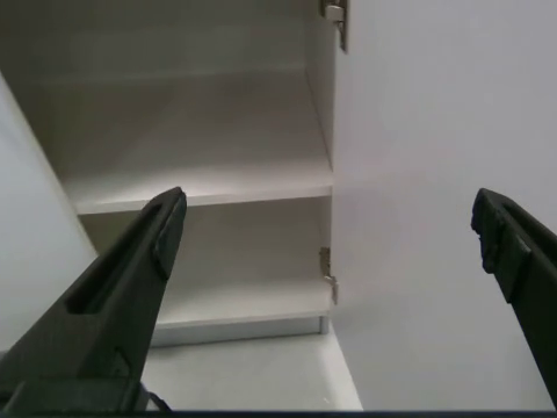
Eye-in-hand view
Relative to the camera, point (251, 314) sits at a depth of 69 centimeters.
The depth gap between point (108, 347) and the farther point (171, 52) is 73 centimeters.
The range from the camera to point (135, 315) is 9 centimeters.
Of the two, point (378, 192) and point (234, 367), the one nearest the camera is point (378, 192).
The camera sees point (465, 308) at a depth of 25 centimeters.
